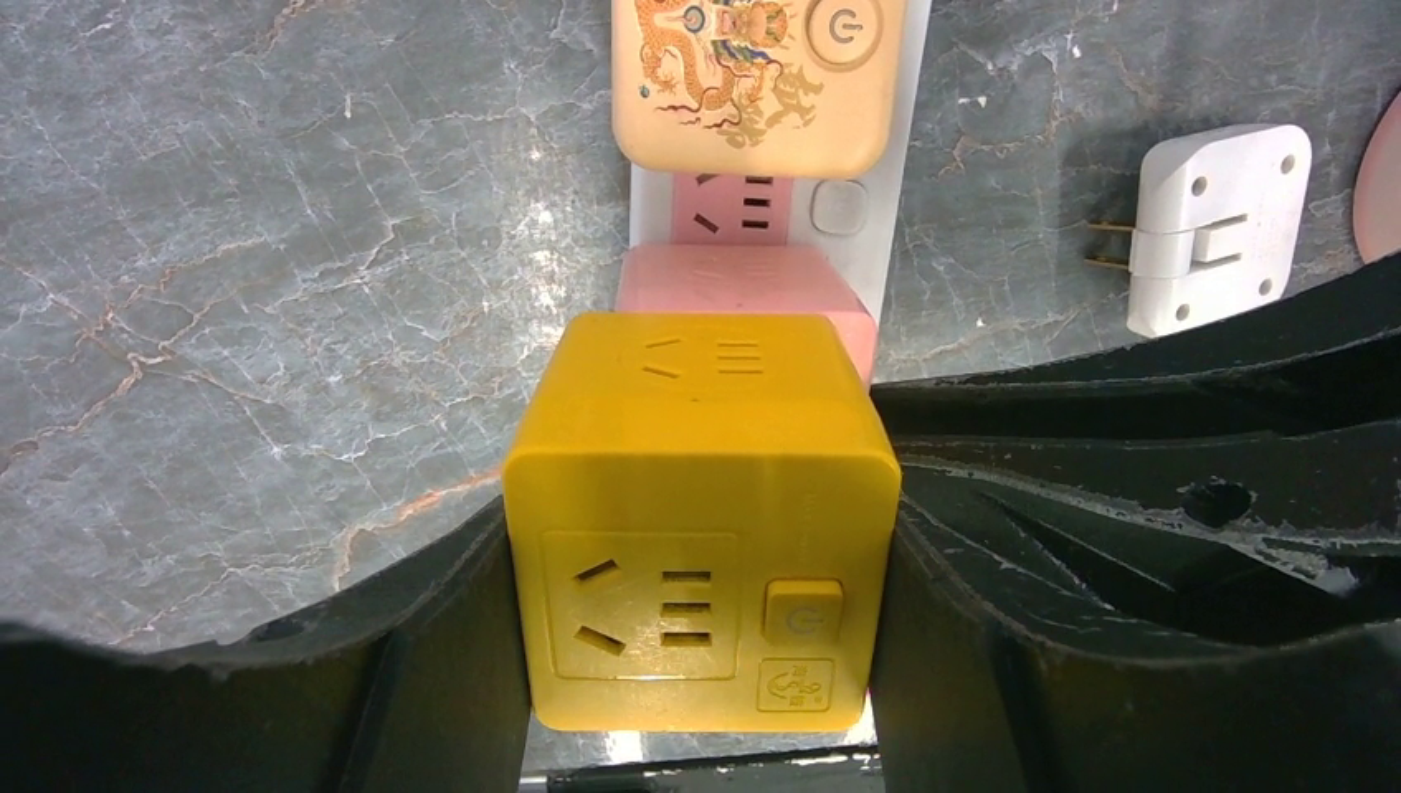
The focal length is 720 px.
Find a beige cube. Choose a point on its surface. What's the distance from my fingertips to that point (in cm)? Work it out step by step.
Where the fingertips would meet: pixel (702, 488), depth ≈ 14.9 cm
Beige cube: pixel (759, 85), depth ≈ 13.9 cm
Forward = object depth - fingertip depth = 13.9 - 14.9 = -1.0 cm
Right of the fingertips ≈ 1.1 cm
Down from the fingertips ≈ -8.0 cm
Distance = sqrt(forward^2 + right^2 + down^2) = sqrt((-1.0)^2 + 1.1^2 + (-8.0)^2) = 8.1 cm
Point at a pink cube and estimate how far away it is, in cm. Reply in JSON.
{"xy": [744, 281], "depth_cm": 18.3}
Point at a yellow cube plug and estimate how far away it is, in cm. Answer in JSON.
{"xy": [701, 564], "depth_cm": 11.0}
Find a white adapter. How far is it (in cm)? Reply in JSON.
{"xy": [1206, 223], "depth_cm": 22.1}
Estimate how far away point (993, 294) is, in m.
0.252
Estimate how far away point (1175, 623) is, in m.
0.139
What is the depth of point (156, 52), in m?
0.208
